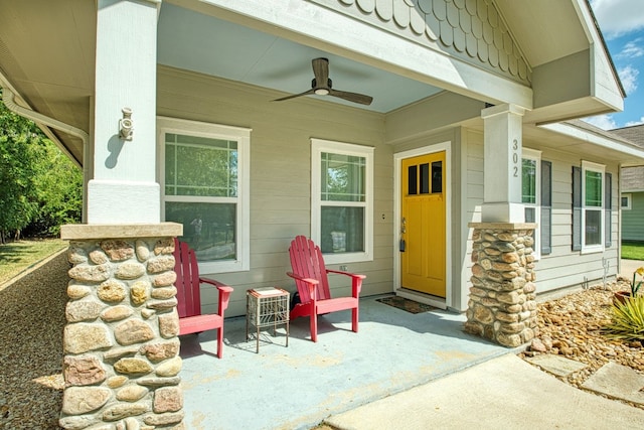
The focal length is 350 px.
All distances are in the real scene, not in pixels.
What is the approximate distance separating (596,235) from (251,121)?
23.7ft

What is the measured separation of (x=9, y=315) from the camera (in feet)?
14.6

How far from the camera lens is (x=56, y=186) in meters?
14.4

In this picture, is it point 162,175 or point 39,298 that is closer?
point 162,175

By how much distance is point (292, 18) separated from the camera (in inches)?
89.0

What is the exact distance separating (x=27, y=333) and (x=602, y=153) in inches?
371

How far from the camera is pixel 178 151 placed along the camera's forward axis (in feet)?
12.5

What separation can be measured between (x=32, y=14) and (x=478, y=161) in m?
4.79

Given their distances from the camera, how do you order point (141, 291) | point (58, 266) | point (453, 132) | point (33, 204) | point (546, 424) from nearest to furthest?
point (141, 291) → point (546, 424) → point (453, 132) → point (58, 266) → point (33, 204)

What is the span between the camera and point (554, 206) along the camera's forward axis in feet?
19.7

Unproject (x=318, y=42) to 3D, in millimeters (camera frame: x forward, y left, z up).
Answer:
(2426, 25, 1209)

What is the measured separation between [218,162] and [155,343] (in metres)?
2.63

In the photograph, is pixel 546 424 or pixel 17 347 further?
pixel 17 347

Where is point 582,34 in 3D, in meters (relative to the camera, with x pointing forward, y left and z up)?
(3.28, -2.47, 1.71)

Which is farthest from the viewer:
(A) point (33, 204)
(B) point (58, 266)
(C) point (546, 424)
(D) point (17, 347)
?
(A) point (33, 204)

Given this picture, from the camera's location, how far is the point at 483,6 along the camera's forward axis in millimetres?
3396

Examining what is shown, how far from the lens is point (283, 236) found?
4434mm

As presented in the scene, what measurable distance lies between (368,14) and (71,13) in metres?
2.08

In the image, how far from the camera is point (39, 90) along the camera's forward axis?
3.83m

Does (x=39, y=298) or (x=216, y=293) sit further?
(x=39, y=298)

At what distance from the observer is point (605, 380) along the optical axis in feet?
9.64

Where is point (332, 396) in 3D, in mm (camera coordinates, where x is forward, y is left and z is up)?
(2449, -75, -1285)

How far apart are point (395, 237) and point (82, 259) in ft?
14.6
